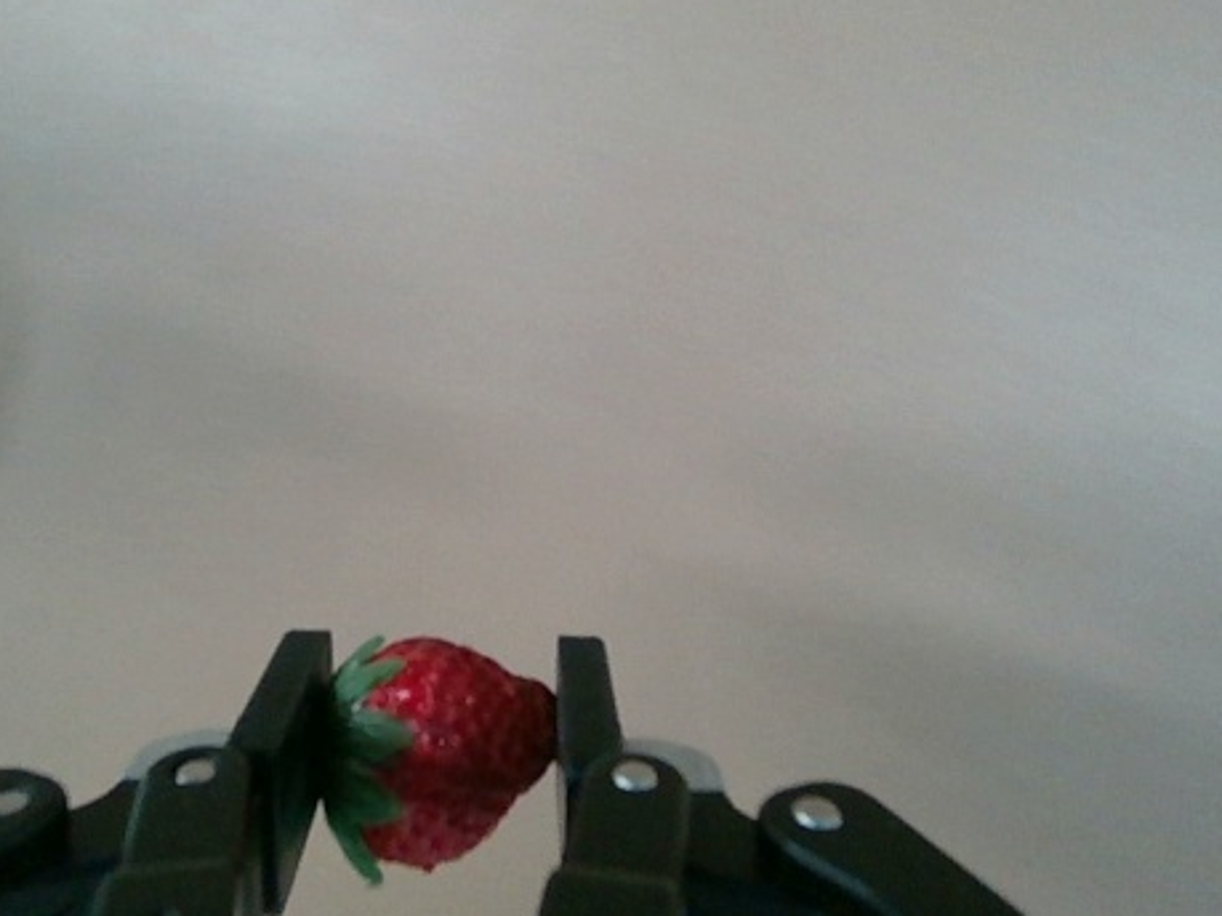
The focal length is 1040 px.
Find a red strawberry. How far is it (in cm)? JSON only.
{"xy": [440, 736], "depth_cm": 13.4}
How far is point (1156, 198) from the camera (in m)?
0.286
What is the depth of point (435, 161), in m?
0.326
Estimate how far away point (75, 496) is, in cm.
36.0
